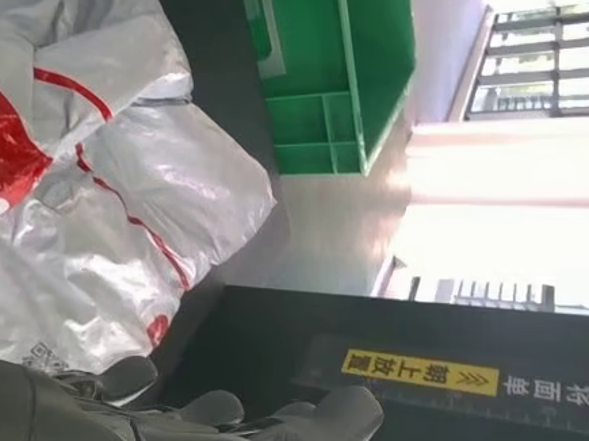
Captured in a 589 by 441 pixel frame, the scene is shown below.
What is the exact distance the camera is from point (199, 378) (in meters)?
0.411

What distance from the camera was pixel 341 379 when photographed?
417 millimetres

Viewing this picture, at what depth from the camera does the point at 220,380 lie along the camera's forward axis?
40.9cm

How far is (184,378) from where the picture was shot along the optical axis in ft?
1.353
